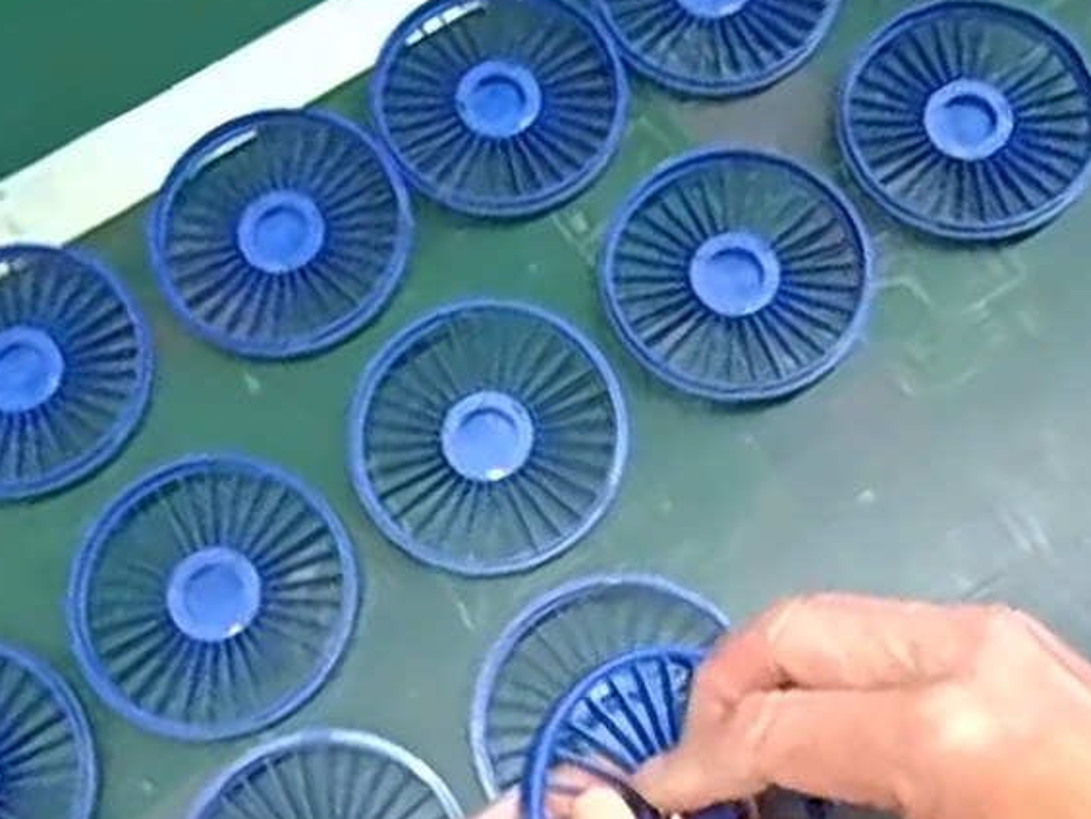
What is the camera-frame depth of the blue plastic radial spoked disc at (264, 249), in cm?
47.5
